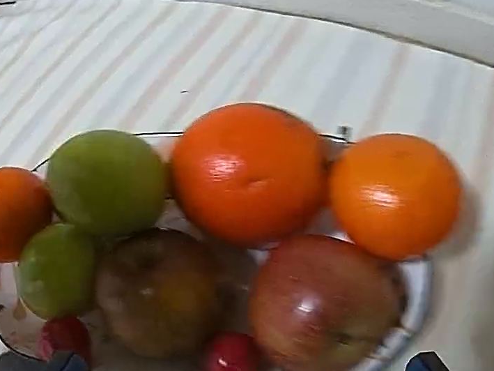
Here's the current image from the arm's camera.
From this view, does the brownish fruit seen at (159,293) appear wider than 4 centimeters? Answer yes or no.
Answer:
Yes.
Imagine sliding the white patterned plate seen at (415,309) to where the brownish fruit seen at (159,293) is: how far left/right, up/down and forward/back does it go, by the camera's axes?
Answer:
Left by 12.3 centimeters, up by 1.0 centimeters, back by 1.1 centimeters.
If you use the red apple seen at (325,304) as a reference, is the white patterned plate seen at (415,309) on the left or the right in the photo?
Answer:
Right.
